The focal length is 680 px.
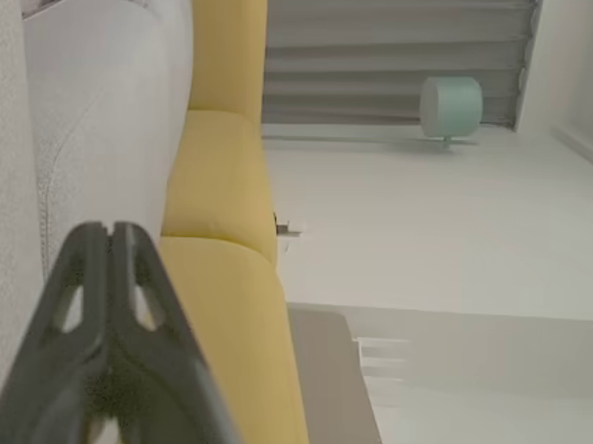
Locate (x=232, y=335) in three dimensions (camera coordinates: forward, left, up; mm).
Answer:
(1402, 130, -229)

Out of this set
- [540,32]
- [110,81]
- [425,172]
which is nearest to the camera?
[110,81]

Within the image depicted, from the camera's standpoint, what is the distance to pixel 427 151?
3655 mm

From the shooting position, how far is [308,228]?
104.62 inches

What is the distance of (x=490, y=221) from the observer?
2.889m

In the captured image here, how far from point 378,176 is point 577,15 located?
1.474 meters

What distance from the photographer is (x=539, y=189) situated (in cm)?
326.9

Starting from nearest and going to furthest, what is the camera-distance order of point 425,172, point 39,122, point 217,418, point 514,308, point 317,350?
1. point 217,418
2. point 39,122
3. point 317,350
4. point 514,308
5. point 425,172

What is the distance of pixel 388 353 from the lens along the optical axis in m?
2.146

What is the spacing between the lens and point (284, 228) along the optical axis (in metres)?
2.661

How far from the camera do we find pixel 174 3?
2.013 meters

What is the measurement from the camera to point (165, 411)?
7.0 centimetres

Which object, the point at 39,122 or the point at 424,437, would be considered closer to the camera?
the point at 39,122

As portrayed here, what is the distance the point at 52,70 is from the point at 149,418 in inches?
31.88

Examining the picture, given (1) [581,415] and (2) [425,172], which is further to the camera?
(2) [425,172]

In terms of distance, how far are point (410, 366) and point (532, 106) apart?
89.45 inches

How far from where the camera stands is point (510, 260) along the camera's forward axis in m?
2.571

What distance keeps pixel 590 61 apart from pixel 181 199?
2.767m

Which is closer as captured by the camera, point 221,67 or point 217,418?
point 217,418

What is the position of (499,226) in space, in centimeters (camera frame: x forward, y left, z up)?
(284.4, -73.3, -1.3)

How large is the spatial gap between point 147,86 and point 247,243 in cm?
71.3

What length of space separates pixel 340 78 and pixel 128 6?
256.1cm

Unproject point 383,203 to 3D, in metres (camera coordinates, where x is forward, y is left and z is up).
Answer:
(2.963, -0.337, 0.080)
